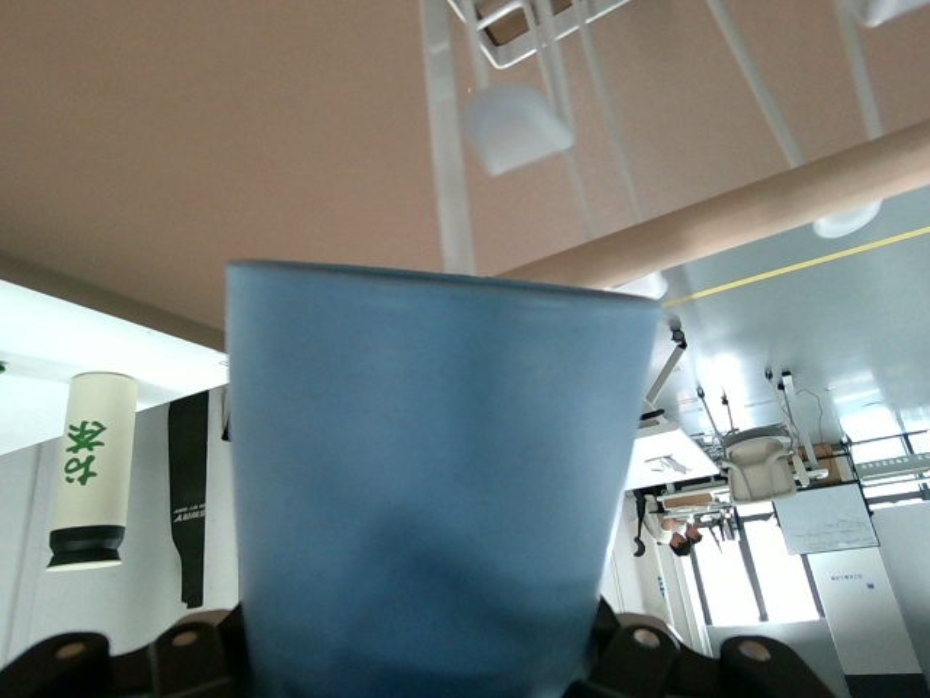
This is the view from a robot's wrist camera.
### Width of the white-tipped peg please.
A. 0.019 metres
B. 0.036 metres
A. 0.019 metres

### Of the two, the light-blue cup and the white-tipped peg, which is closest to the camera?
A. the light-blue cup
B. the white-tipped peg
A. the light-blue cup

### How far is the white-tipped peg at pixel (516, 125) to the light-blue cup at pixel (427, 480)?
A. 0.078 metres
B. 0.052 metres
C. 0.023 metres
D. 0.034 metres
A. 0.078 metres

